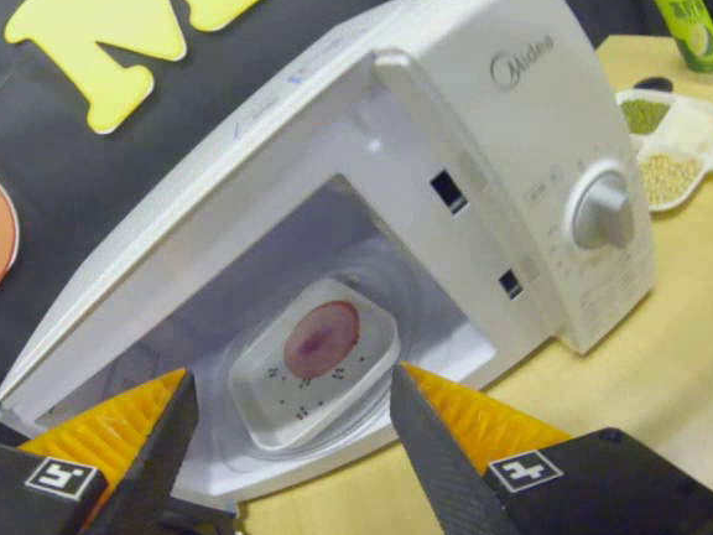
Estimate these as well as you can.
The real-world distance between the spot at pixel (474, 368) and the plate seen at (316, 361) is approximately fourteen centimetres.
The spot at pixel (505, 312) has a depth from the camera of twenty-four centimetres.
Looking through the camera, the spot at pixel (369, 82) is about thirteen centimetres away.
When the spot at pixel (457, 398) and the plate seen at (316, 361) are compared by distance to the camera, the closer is the spot at pixel (457, 398).
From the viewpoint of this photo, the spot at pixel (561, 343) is twenty-seven centimetres away.
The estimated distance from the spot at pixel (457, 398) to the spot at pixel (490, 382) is nineteen centimetres.
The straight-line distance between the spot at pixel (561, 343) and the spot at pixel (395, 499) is eighteen centimetres.
